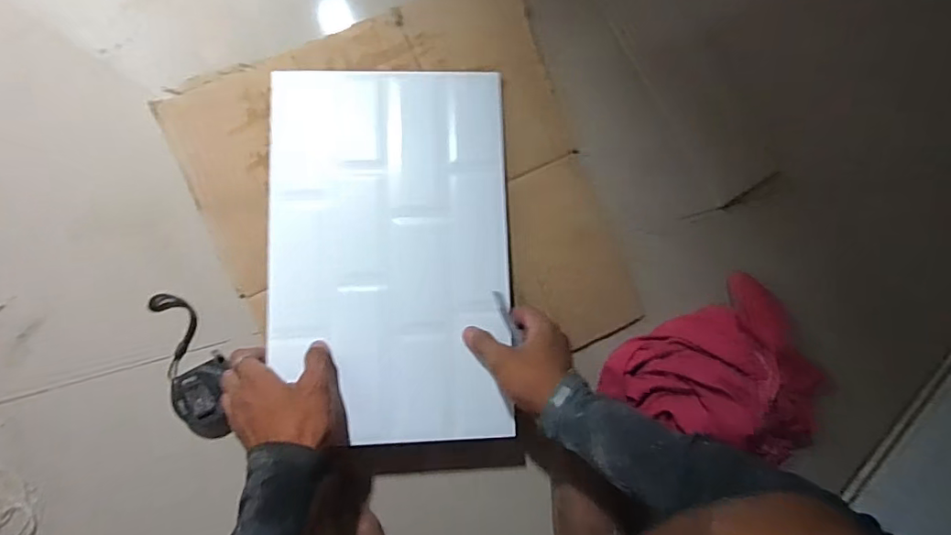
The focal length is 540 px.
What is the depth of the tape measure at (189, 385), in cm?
59.5
